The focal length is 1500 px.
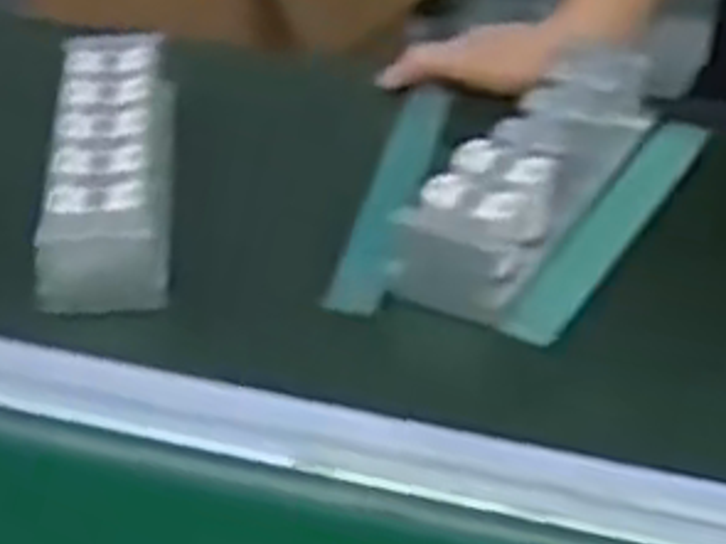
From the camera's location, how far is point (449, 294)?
692 millimetres

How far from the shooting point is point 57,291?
68.8 cm

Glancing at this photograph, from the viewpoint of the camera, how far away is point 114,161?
0.729m

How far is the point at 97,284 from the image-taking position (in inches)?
27.18

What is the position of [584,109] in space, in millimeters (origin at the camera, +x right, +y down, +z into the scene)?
(108, -80, 765)

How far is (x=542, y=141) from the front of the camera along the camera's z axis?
741mm

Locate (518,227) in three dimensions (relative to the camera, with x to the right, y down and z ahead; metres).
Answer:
(0.071, -0.020, 0.722)

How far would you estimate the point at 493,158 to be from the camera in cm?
72.0

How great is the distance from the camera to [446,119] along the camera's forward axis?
32.98 inches

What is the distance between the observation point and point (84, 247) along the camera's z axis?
68.9 cm

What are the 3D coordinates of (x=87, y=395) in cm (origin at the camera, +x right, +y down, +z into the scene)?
(-13.9, 6.2, 73.9)

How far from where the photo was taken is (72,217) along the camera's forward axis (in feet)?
2.260
